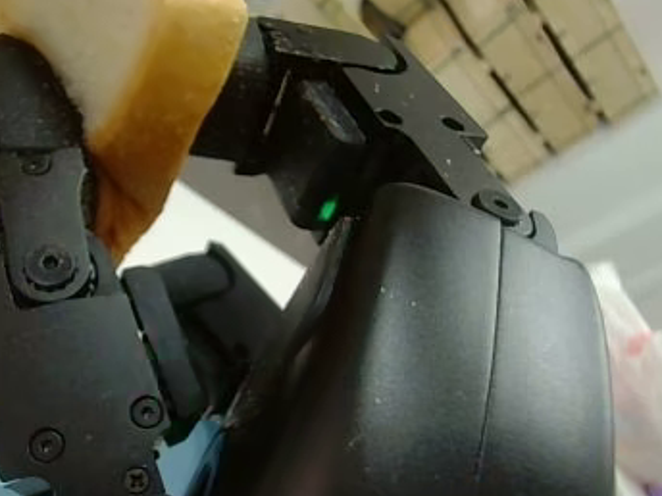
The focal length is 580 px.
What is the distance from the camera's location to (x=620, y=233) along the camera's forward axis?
416.5 cm

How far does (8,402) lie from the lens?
60mm

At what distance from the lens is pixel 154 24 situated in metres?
0.085

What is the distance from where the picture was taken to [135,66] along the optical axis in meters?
0.085

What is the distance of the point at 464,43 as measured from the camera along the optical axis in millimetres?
3422

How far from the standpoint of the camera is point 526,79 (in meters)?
3.534

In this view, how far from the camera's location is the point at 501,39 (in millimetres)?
3400
